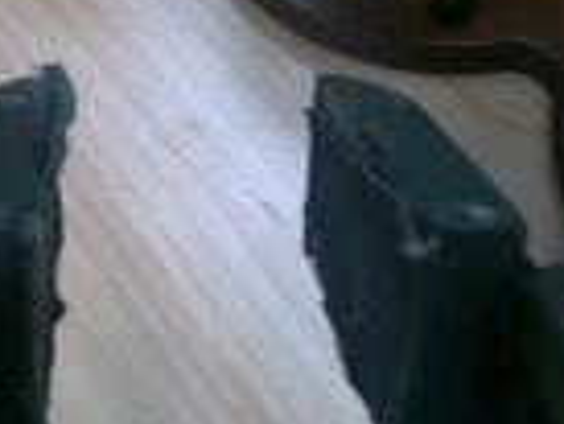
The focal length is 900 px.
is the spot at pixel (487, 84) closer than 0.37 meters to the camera Yes
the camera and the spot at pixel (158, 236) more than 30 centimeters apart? No
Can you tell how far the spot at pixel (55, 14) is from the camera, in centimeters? 20.1 centimeters
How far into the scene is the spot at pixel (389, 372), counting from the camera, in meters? 0.085 meters
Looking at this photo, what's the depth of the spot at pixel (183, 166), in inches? 7.3 inches
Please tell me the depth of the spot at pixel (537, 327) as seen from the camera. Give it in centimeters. 7.5 centimeters
